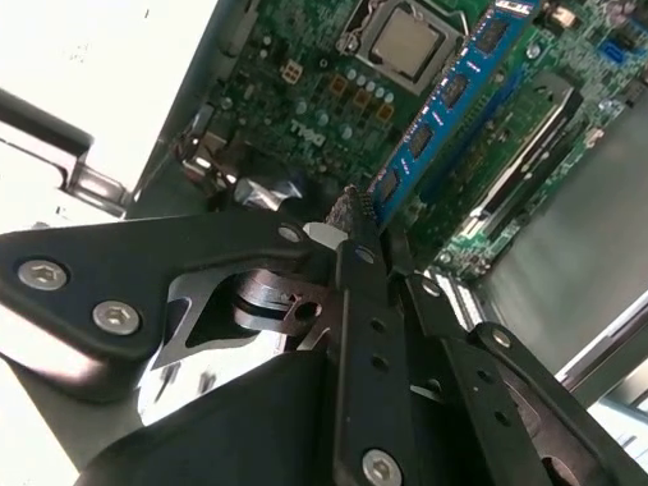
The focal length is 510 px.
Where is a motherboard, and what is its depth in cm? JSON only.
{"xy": [364, 49], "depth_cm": 32.1}
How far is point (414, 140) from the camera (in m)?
0.157
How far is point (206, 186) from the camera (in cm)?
29.6
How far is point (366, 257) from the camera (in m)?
0.125
